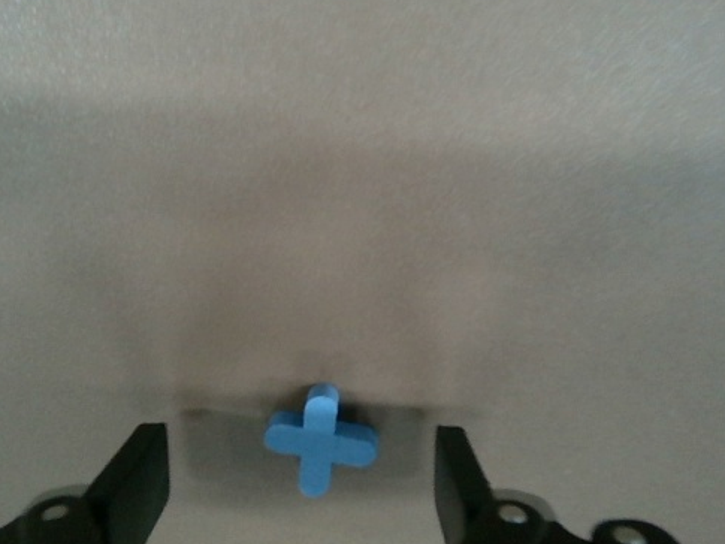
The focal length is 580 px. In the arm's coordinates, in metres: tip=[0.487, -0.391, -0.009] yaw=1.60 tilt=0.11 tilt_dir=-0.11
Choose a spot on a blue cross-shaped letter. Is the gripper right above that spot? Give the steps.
Blue cross-shaped letter: pixel (322, 441)
Where the gripper would land: (300, 469)
Gap right in the picture ≈ 0.007 m
Gap up in the picture ≈ 0.014 m
Picture right, in the arm's axes = (cos(yaw), sin(yaw)) = (cos(1.60), sin(1.60)) = (-0.029, 1.000)
Picture up, in the arm's axes = (-sin(yaw), cos(yaw)) = (-1.000, -0.029)
Move = gap right × picture right + gap up × picture up = 0.007 × (-0.029, 1.000) + 0.014 × (-1.000, -0.029) = (-0.014, 0.007) m
Goal = tip + move = (0.487, -0.391) + (-0.014, 0.007) = (0.473, -0.384) m
Distance to move = √((-0.014)² + 0.007²) = 0.016 m
Lined up (within 0.02 m)? 0.016 < 0.02, so yes
